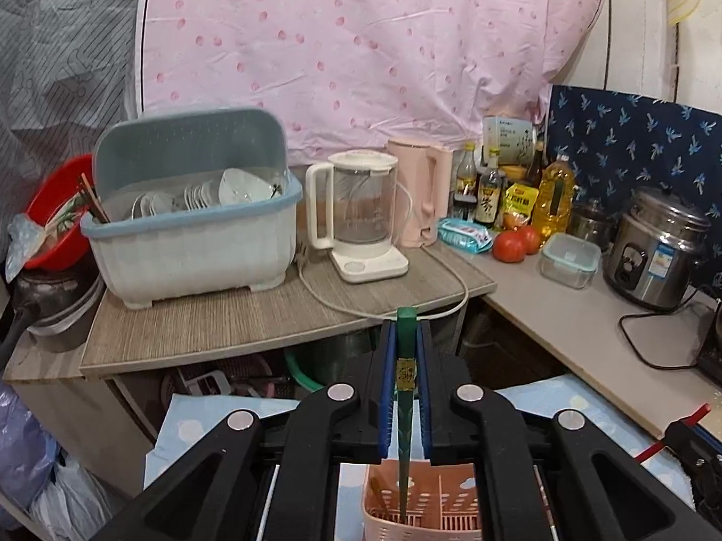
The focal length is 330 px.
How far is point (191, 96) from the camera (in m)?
0.548
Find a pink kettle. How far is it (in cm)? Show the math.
Pixel: (420, 190)
Opposite edges: (410, 247), (420, 144)
Apparent span = √((420 − 410)² + (247 − 144)²) = 103 px
Physical span ≈ 24.2 cm
Depth = focal length × physical span / apparent span = 330 × 24.2 / 103 = 77.5 cm
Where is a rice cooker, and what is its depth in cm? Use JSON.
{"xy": [655, 255], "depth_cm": 58.6}
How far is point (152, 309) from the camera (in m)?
0.454
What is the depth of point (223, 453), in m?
0.046
